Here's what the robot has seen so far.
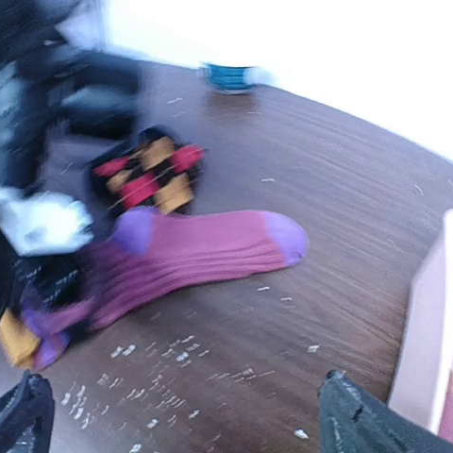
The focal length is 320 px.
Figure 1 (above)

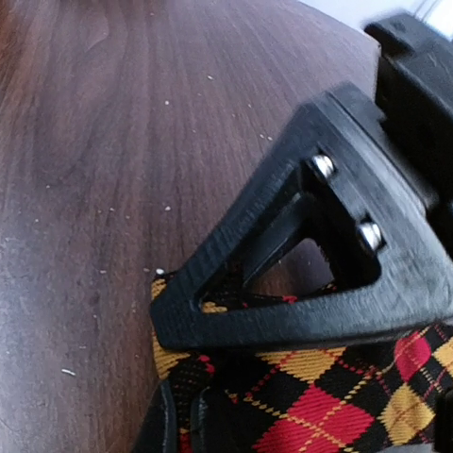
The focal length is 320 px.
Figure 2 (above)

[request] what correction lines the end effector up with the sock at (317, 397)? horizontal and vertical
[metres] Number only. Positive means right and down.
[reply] 0.051, 0.014
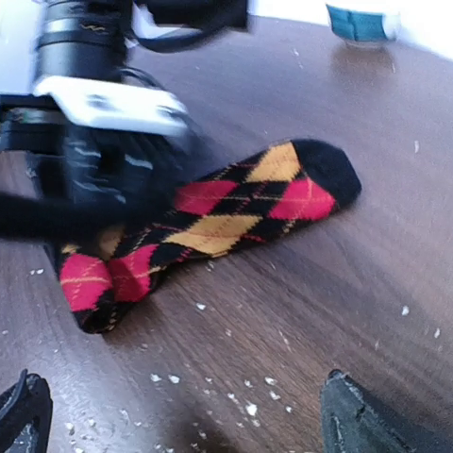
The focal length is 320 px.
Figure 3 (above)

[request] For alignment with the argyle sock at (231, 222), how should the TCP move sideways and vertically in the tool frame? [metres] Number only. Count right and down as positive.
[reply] 0.030, -0.011
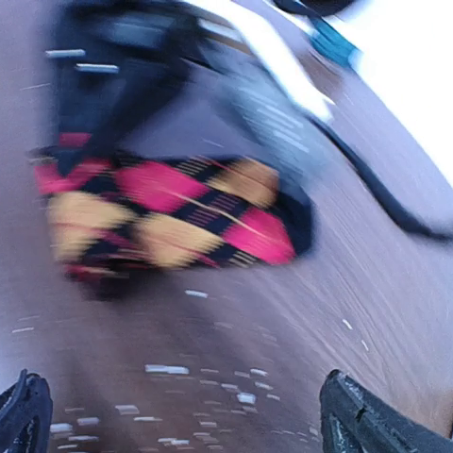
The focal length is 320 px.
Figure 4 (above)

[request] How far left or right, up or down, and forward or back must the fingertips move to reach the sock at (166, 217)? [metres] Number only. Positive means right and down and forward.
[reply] -0.010, -0.018, 0.104
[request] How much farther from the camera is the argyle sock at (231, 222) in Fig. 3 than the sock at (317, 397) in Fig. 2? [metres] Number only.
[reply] 0.090
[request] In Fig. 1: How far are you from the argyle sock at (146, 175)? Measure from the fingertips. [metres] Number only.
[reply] 0.285
